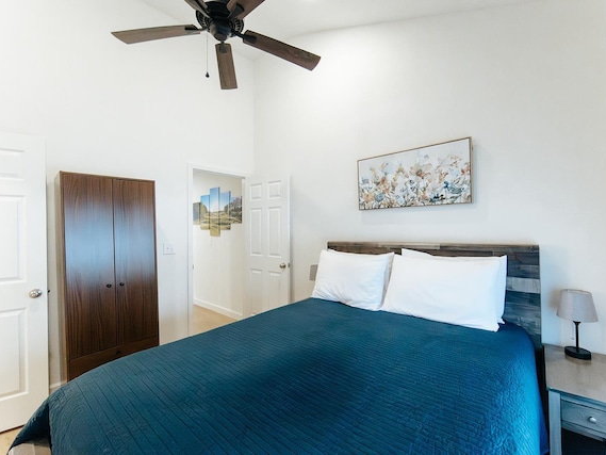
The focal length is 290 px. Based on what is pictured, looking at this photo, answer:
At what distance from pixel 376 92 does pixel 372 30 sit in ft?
2.08

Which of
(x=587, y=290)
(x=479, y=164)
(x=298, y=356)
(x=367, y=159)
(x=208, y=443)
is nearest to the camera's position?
(x=208, y=443)

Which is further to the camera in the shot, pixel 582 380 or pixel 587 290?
pixel 587 290

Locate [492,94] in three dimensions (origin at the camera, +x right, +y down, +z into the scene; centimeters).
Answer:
(148, -104, 226)

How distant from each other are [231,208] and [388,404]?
3.80m

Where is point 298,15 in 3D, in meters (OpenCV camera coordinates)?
(-0.04, -2.18, 2.97)

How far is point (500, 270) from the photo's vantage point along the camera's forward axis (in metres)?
1.95

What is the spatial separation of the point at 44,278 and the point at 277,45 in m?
2.40

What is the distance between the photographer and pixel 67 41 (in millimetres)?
2518

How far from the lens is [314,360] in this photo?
4.72 ft

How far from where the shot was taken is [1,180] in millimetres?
2028

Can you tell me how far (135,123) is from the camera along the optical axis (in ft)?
9.59

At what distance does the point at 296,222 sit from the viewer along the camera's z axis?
355 cm

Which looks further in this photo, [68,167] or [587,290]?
[68,167]

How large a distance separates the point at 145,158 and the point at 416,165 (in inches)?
106

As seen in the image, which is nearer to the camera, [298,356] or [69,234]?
[298,356]

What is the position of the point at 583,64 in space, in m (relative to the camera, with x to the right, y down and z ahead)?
(1.86, -1.08, 1.92)

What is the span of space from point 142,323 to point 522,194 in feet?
10.8

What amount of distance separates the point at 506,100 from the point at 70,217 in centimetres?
345

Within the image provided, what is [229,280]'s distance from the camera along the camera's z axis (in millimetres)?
4502

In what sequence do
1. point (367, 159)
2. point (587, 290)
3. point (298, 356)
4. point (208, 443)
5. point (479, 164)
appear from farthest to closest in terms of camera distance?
point (367, 159)
point (479, 164)
point (587, 290)
point (298, 356)
point (208, 443)

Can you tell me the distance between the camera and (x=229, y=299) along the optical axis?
4.50m

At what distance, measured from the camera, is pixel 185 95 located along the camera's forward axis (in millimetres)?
3313
